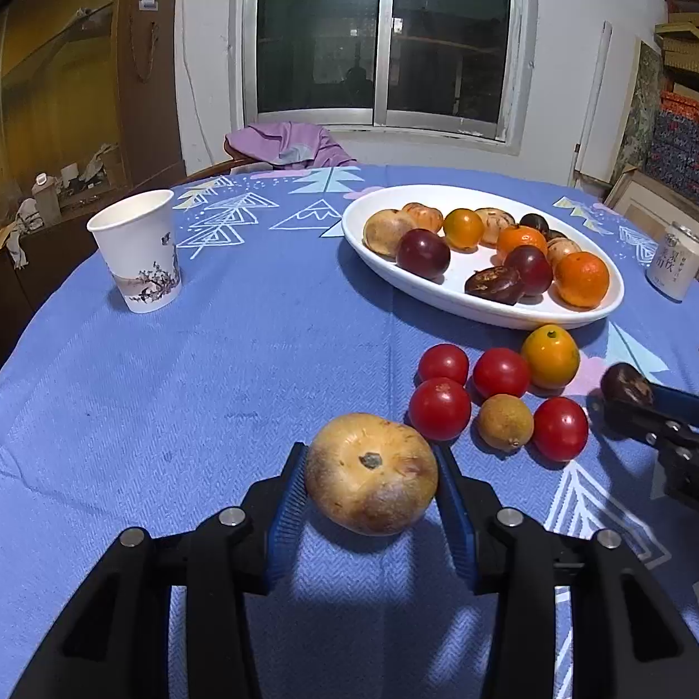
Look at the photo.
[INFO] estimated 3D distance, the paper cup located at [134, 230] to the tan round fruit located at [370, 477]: 0.218 meters.
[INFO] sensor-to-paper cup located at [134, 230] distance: 0.179 meters.
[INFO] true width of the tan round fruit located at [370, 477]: 0.042 meters.
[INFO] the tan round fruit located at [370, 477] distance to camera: 0.100 meters.
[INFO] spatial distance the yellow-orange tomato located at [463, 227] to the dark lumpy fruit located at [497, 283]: 0.097 meters.
